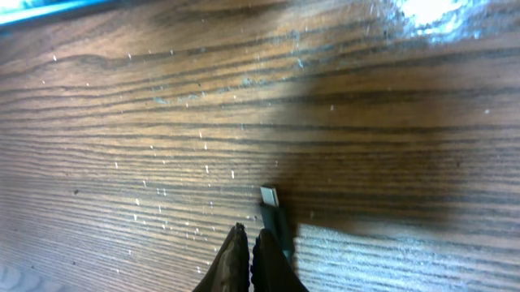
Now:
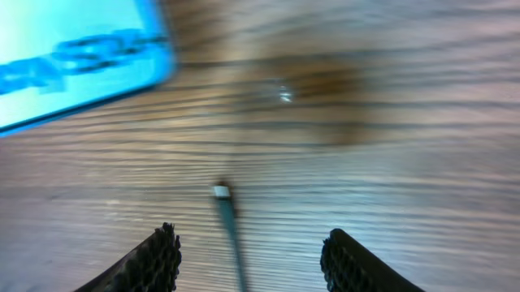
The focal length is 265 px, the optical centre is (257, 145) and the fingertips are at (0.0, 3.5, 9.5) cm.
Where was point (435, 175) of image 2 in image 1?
out of view
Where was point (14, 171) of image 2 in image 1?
[41, 159]
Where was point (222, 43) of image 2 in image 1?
out of view
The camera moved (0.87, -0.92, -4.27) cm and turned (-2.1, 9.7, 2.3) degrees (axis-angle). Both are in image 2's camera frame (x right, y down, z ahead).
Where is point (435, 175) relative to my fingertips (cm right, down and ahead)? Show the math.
Same point in image 1: out of view, so can't triangulate
Depth ≈ 12.0 cm
Right of the camera = (x − centre x) × depth ÷ focal length = (435 − 257) × 12.0 ÷ 265 = 8.1 cm
Down from the camera = (y − centre y) × depth ÷ focal length = (175 − 145) × 12.0 ÷ 265 = 1.4 cm
Offset = (right, down, depth) − fingertips = (8.1, 1.4, 12.0) − (0.0, 3.5, 9.5) = (8.1, -2.1, 2.5) cm
Is that point where the fingertips would close? no
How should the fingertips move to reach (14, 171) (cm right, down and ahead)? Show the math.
Same point in image 1: (41, 159)
Lens distortion: small
With the camera's turn undone = (41, 159) rotated by (2.1, -9.7, -2.3) degrees = (-45, 162)
Shift in x = -45 − 14 = -59 px
Pixels from centre = -45 − 257 = -302 px
Depth = (focal length × move right − pixels from centre × move ahead) ÷ shift = (265 × 0.87 − (-302) × (-4.27)) ÷ (-59) = (230.55 − 1289.54) ÷ (-59) = -1058.99 ÷ (-59) = 17.9 cm
Right of the camera ≈ -16.7 cm
Down from the camera ≈ 1.8 cm
Offset = (right, down, depth) − fingertips = (-16.7, 1.8, 17.9) − (0.0, 3.5, 9.5) = (-16.7, -1.7, 8.4) cm
Is that point where the fingertips would close? no
